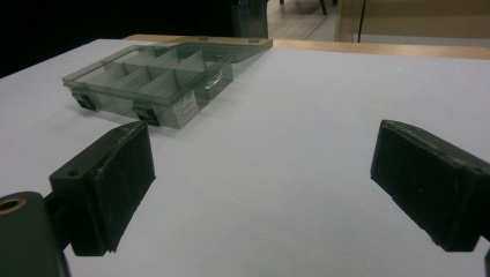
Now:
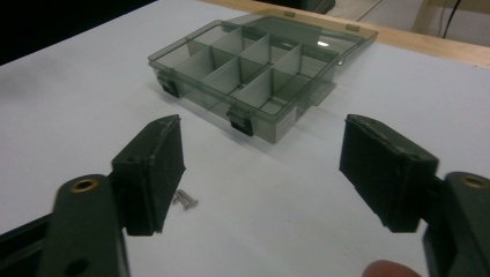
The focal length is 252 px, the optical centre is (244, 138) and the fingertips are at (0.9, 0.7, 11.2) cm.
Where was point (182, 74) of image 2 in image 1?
[92, 85]
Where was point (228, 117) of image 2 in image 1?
[134, 112]
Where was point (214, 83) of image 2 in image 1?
[124, 89]
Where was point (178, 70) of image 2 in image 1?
[89, 83]
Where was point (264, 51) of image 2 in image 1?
[172, 62]
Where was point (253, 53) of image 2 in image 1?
[161, 63]
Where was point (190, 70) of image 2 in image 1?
[101, 82]
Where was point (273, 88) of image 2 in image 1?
[179, 86]
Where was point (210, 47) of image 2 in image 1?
[123, 64]
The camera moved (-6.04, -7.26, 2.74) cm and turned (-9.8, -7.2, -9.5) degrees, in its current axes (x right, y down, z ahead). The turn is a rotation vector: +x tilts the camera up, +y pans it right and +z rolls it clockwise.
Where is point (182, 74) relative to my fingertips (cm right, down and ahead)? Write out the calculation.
In image 1: (92, 85)
Lens distortion: small
Without the rotation = (92, 85) rotated by (9.8, 7.2, 9.5) degrees = (139, 21)
Shift in y = 21 - 74 = -53 px
Pixels from centre = 21 - 138 = -117 px
Depth = (focal length · move down - pixels from centre · move ahead) / shift = (252 · (-7.26) - (-117) · 2.74) / (-53) = (-1829.52 - (-320.58)) / (-53) = -1508.94 / (-53) = 28.5 cm
Right of the camera = (x - centre x) · depth / focal length = (182 - 244) · 28.5 / 252 = -7.0 cm
Down from the camera = (y - centre y) · depth / focal length = (74 - 138) · 28.5 / 252 = -7.2 cm
From the fingertips = (right, down, depth) - fingertips = (-7.0, -7.2, 28.5) - (0.9, 0.7, 11.2) = (-7.9, -7.9, 17.3) cm
Between the fingers? no
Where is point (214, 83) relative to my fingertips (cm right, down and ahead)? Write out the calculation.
In image 1: (124, 89)
Lens distortion: small
Without the rotation = (124, 89) rotated by (9.8, 7.2, 9.5) degrees = (169, 29)
Shift in y = 29 - 83 = -54 px
Pixels from centre = 29 - 138 = -109 px
Depth = (focal length · move down - pixels from centre · move ahead) / shift = (252 · (-7.26) - (-109) · 2.74) / (-54) = (-1829.52 - (-298.66)) / (-54) = -1530.86 / (-54) = 28.3 cm
Right of the camera = (x - centre x) · depth / focal length = (214 - 244) · 28.3 / 252 = -3.4 cm
Down from the camera = (y - centre y) · depth / focal length = (83 - 138) · 28.3 / 252 = -6.2 cm
From the fingertips = (right, down, depth) - fingertips = (-3.4, -6.2, 28.3) - (0.9, 0.7, 11.2) = (-4.3, -6.9, 17.1) cm
Between the fingers? no
